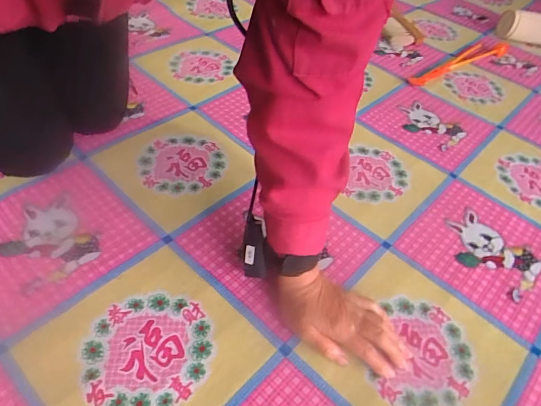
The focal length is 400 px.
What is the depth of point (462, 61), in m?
0.915
